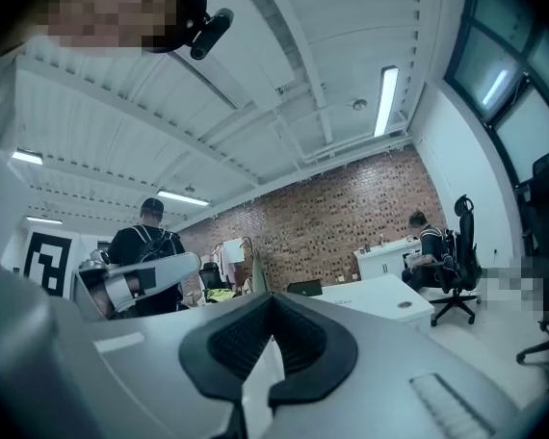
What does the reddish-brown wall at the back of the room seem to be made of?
Brick
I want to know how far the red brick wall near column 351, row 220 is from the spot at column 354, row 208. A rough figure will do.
0.2 m.
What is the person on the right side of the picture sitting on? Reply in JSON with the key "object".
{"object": "office chair"}
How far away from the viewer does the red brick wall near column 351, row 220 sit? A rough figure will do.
2.4 m.
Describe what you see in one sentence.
A wide-angle view past a dark gripper shows a bright workspace with a white ceiling, a brick wall, white furniture, one person standing on the left and another seated on the right.
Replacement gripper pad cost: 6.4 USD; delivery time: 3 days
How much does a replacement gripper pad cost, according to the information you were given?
6.4 USD
